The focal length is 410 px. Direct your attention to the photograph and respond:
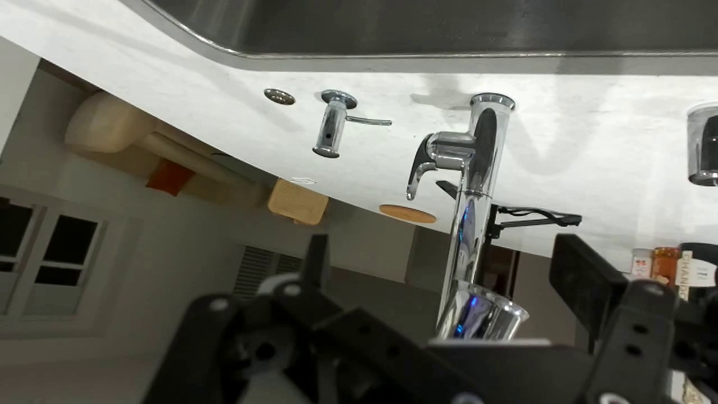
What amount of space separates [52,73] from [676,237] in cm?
490.3

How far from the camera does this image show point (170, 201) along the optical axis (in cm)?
521.3

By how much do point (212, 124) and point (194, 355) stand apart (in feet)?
2.75

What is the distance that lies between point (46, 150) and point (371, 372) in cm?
497.4

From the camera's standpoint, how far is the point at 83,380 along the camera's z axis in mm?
4028

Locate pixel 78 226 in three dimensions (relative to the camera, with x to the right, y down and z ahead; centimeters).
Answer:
(-301.2, 25.1, 438.5)

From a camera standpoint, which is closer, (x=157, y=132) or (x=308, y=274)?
(x=308, y=274)

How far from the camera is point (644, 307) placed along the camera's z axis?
108mm

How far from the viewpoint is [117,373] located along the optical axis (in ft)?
14.43

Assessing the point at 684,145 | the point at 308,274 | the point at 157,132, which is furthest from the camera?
the point at 157,132

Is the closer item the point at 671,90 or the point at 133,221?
the point at 671,90

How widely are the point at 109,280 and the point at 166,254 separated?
722 mm

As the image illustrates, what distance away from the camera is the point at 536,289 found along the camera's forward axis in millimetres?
4656

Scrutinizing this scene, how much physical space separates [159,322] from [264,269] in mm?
1946

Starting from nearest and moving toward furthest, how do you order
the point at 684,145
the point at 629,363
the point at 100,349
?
the point at 629,363
the point at 684,145
the point at 100,349

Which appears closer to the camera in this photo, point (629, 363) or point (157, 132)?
point (629, 363)

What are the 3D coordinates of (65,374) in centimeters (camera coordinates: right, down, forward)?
(-290.8, 168.3, 404.4)

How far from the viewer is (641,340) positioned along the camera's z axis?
0.289ft

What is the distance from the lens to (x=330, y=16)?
499mm

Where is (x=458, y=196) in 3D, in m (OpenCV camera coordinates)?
(0.107, -0.007, 0.458)

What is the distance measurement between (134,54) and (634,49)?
0.61 metres

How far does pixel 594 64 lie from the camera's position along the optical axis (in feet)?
1.28

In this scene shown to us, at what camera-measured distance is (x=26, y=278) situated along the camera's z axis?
4.08 metres
